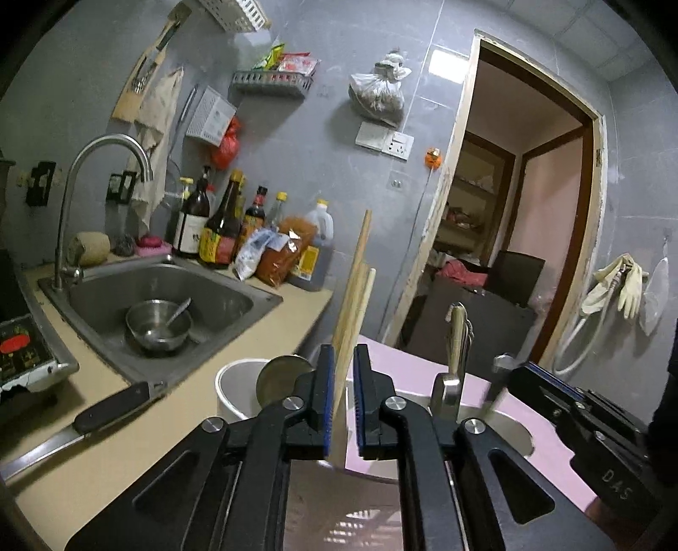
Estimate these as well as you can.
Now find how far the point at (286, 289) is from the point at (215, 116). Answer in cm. 55.3
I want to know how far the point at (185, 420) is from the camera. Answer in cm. 18.7
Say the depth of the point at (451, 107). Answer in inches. 26.3
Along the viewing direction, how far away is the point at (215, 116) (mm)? 568
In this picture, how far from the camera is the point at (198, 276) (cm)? 57.2
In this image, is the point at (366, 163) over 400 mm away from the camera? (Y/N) Y
